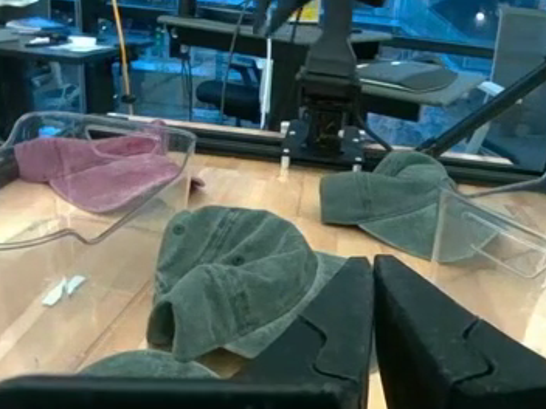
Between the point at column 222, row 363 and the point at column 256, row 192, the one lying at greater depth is the point at column 256, row 192.
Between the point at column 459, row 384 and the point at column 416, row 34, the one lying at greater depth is the point at column 416, row 34.
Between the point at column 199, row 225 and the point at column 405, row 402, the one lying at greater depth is the point at column 199, row 225.
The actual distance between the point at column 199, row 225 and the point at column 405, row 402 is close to 35.2 cm.
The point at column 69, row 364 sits 33.9 cm from the camera.
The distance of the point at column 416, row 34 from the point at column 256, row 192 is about 219.5 cm.
